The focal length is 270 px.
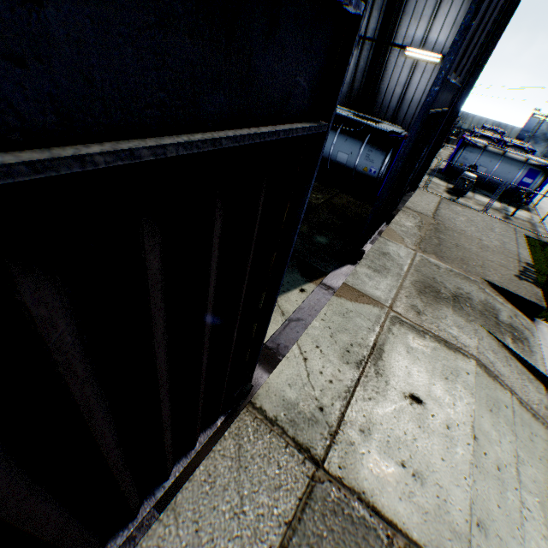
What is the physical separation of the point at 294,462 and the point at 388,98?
56.7ft

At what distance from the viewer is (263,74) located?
1408mm

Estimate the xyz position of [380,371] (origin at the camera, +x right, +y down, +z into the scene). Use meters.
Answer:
(2.30, 2.09, 5.90)

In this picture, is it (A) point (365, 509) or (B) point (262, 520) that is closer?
(B) point (262, 520)

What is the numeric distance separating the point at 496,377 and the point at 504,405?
2.35ft

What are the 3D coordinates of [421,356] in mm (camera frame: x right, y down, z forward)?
(3489, 1952, 6473)

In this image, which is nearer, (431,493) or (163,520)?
(163,520)

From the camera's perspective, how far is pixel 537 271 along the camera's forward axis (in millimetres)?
12688

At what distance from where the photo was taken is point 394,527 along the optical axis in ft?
12.8

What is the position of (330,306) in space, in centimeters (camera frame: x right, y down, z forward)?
(148, 84, 714)

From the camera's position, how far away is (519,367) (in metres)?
7.53

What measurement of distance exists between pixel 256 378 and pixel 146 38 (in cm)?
502

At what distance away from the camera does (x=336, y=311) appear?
7.04 meters

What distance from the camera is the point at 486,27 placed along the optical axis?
767 cm

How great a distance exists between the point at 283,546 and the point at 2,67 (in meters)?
4.95

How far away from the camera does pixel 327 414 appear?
16.2 ft

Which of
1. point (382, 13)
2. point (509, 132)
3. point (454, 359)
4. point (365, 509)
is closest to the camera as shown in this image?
point (365, 509)

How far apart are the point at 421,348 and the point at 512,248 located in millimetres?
10216

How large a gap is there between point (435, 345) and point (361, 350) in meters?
2.14

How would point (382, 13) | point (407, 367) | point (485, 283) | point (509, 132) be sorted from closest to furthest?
1. point (407, 367)
2. point (485, 283)
3. point (382, 13)
4. point (509, 132)

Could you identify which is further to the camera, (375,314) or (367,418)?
(375,314)

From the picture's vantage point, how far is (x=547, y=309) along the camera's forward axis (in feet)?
33.5

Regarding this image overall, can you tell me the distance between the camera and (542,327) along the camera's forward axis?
933 centimetres
